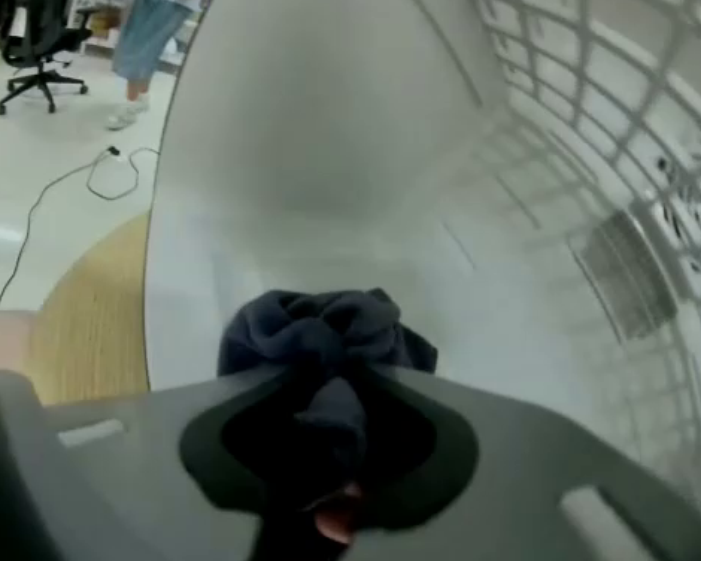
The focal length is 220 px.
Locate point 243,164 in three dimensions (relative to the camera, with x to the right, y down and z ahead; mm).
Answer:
(-69, -75, 124)

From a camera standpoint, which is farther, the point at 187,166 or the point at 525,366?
the point at 525,366

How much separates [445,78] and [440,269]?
0.146 m

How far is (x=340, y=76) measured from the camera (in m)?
0.094

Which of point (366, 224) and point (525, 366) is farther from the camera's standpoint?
point (366, 224)

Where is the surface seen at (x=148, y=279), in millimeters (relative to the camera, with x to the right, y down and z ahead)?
(-117, 3, 102)

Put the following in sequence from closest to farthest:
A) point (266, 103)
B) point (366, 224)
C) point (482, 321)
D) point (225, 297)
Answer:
point (266, 103) < point (225, 297) < point (482, 321) < point (366, 224)

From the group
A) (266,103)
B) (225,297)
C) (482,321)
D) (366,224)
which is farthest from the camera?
(366,224)

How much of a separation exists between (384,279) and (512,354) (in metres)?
0.126

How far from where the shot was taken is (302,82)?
3.57 inches

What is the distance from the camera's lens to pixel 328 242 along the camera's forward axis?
205 mm

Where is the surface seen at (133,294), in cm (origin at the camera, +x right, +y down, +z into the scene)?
(-16.1, 1.6, 12.5)

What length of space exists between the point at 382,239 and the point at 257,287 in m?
0.136

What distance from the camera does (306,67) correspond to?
8.4 cm

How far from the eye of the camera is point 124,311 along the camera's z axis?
0.116 m

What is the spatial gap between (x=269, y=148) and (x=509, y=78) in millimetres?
182

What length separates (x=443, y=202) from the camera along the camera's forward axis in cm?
18.3

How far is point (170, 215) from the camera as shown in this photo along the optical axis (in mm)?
119

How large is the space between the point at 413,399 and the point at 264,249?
0.135 m

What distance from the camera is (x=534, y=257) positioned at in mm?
139

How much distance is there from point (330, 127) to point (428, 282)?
5.84 inches

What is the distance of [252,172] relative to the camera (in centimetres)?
13.2

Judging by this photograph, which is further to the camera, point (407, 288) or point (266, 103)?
point (407, 288)
